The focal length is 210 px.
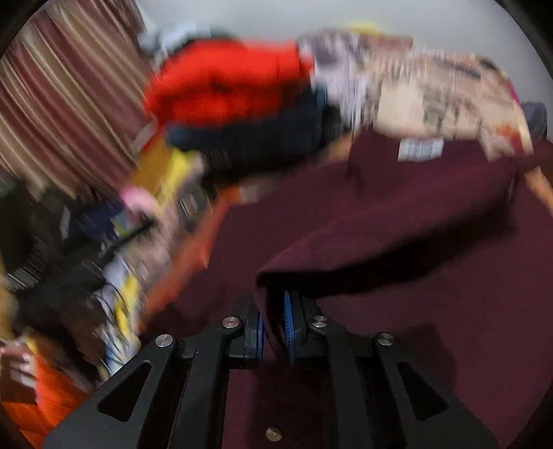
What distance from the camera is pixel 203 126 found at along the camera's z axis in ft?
0.899

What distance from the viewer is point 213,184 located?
41.8 cm

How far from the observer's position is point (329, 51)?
1.382 ft

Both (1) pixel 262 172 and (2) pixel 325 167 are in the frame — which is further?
(1) pixel 262 172

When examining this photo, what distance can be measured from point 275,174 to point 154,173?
530 mm

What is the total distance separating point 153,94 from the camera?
0.234m

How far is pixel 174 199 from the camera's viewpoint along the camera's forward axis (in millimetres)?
435

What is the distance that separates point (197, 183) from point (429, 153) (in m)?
0.415

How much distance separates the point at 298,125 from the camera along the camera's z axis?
261 millimetres

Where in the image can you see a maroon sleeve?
[345, 255]

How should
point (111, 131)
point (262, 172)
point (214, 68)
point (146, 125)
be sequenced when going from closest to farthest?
point (214, 68) < point (262, 172) < point (111, 131) < point (146, 125)

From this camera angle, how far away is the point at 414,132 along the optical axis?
0.751ft

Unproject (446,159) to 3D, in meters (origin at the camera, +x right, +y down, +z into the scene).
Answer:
(0.204, -0.081, 0.173)

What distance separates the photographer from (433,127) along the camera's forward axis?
20.9 centimetres

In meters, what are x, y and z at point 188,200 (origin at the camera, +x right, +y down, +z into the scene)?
(-0.169, -0.061, 0.416)

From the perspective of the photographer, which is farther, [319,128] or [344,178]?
[319,128]

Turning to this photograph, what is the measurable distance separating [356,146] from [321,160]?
0.207 feet

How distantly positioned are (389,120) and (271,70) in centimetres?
19.8
